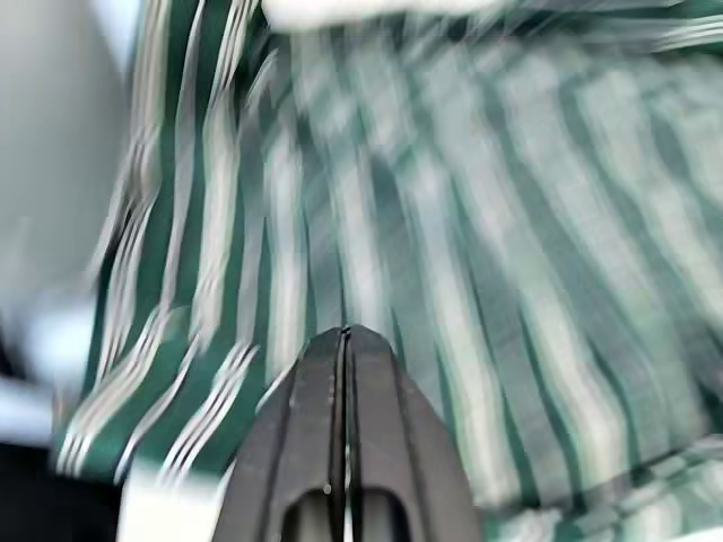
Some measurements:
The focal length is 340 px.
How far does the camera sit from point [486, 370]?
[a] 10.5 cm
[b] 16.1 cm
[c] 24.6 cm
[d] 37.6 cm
b
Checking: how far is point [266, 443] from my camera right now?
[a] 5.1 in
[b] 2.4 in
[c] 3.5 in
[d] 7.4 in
b
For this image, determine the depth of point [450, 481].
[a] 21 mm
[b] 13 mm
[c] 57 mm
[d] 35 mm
c
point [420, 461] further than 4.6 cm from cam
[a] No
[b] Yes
b
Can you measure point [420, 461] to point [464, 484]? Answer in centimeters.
0.8 cm
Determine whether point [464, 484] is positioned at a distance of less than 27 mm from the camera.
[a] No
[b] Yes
a
